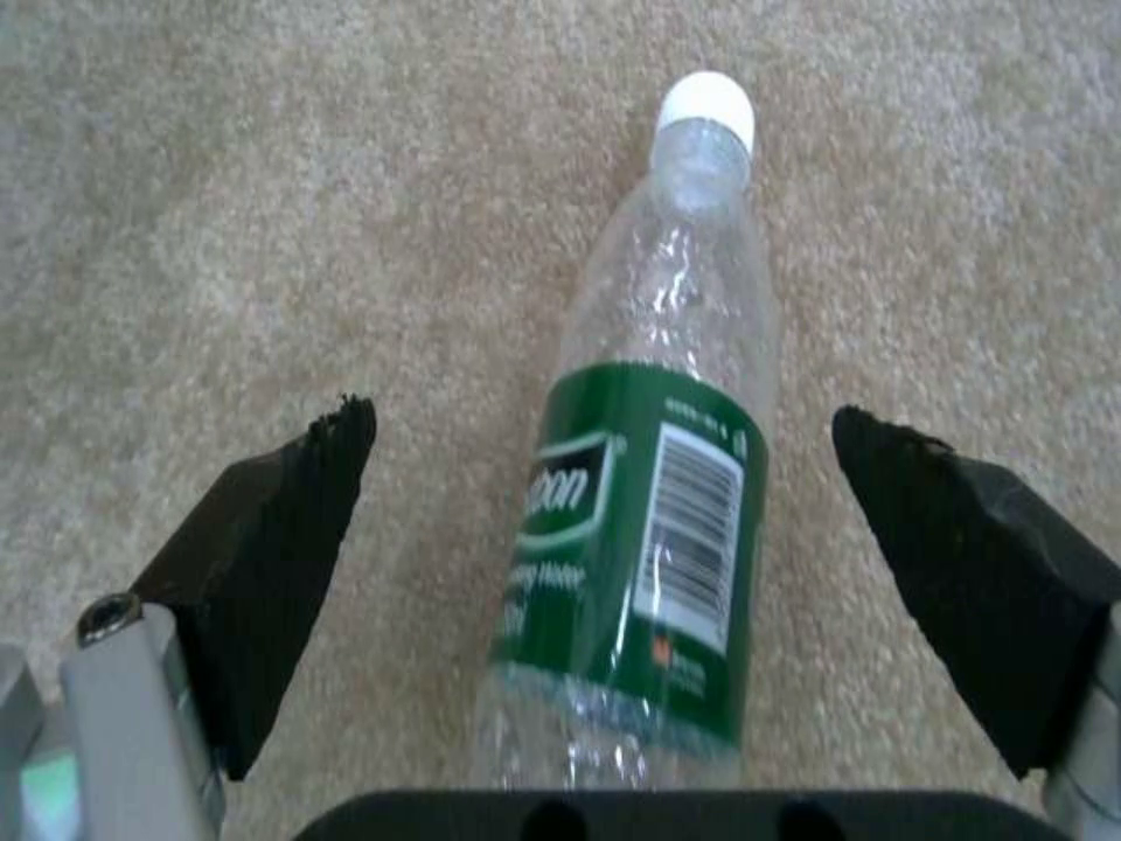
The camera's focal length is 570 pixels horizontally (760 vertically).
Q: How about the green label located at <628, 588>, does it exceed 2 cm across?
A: yes
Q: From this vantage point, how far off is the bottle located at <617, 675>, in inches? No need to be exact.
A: 4 in
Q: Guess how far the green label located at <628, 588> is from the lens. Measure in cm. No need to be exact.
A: 11 cm
